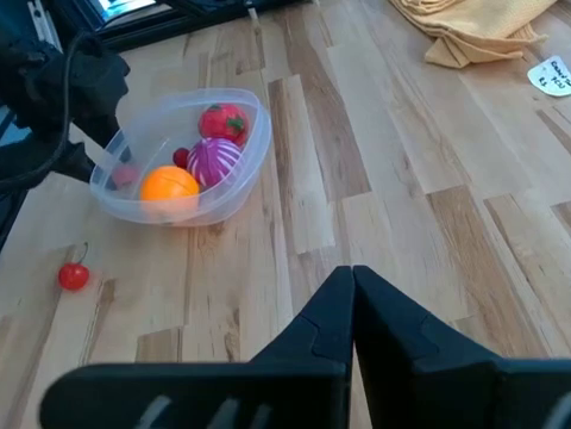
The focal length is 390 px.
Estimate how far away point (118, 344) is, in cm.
31.6
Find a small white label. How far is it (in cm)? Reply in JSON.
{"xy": [551, 76], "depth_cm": 41.3}
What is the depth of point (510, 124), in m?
0.38
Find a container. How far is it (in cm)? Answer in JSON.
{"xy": [162, 131], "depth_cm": 43.5}
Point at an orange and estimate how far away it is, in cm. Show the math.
Position in the image: (170, 184)
Opposite edges: (142, 184), (195, 180)
Size in pixels = sqrt((195 - 142)**2 + (184 - 180)**2) = 53 px
True size ~ 4.6 cm
Depth = focal length * true size / size in pixels = 390 * 4.6 / 53 = 33.8 cm
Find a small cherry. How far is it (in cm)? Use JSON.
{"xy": [75, 273], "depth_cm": 35.5}
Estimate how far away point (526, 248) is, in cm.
30.0
